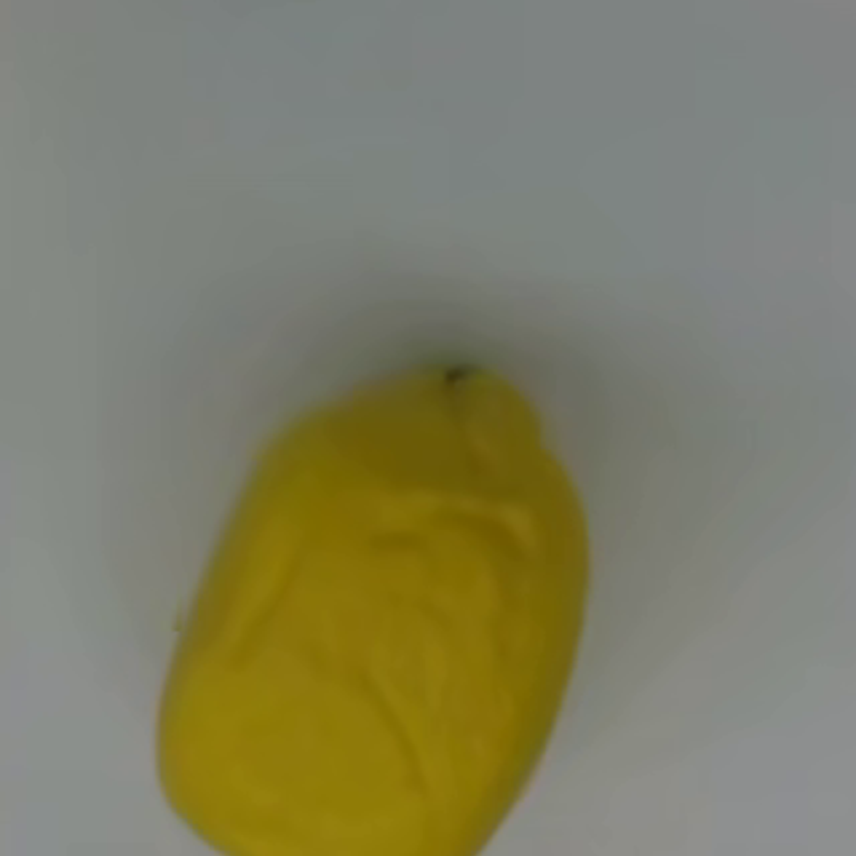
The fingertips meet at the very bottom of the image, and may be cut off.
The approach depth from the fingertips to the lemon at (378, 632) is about 11 cm.
